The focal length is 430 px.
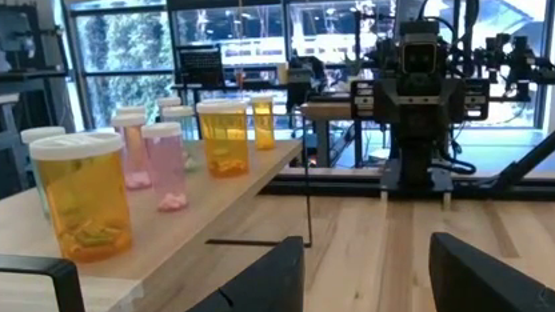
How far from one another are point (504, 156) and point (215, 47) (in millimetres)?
3024

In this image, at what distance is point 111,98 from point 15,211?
521.1cm

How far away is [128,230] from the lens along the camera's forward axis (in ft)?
0.882

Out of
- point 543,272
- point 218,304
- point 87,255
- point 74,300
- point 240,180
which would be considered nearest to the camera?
point 218,304

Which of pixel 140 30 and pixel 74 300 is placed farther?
pixel 140 30

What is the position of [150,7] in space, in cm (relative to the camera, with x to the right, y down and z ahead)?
(-136.0, -160.4, 493.4)

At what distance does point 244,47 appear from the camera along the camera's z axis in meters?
4.748

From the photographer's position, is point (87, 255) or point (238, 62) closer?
point (87, 255)

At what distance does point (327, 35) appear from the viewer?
452.4cm

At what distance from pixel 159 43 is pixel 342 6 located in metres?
2.042

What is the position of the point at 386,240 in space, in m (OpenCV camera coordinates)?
(0.152, 0.118, 0.584)

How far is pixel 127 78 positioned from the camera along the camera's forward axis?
5.136m

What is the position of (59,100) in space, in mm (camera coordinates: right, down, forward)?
(-2059, -520, 4384)

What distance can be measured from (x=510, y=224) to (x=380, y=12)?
4111mm

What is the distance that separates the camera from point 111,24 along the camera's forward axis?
507.0cm

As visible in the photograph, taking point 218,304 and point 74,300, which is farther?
point 74,300

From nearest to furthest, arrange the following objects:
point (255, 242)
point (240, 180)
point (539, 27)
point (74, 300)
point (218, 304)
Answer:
point (218, 304)
point (74, 300)
point (240, 180)
point (255, 242)
point (539, 27)

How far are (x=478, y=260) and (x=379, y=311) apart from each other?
37.3cm

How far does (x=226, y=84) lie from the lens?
15.409ft

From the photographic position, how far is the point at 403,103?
57.6 centimetres

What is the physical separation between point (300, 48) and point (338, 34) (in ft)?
1.379

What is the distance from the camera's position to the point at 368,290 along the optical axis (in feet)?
1.526

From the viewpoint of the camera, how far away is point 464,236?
1.877ft
